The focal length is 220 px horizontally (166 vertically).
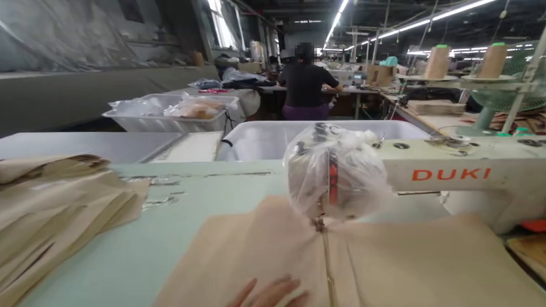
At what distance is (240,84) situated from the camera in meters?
2.256

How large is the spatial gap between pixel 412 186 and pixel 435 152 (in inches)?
2.57

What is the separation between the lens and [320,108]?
6.132ft

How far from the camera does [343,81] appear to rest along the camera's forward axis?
81.01 inches

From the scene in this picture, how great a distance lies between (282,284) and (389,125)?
1199 millimetres

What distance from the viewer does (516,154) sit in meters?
0.200

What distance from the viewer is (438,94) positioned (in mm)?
1250

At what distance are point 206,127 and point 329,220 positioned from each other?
128.4 cm

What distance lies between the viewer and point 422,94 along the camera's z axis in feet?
4.179

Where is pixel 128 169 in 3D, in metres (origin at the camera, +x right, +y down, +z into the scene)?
(-0.368, 0.056, 0.740)

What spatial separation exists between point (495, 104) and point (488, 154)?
82.9cm

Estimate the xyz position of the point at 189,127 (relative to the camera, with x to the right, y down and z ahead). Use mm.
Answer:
(-500, -226, 1612)

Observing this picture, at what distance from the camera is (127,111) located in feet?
5.666

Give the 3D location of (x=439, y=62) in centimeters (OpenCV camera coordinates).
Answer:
(42.1, -31.8, 45.1)

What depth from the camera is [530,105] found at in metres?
0.547

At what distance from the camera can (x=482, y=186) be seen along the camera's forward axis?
0.738ft

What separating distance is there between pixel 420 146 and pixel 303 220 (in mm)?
270
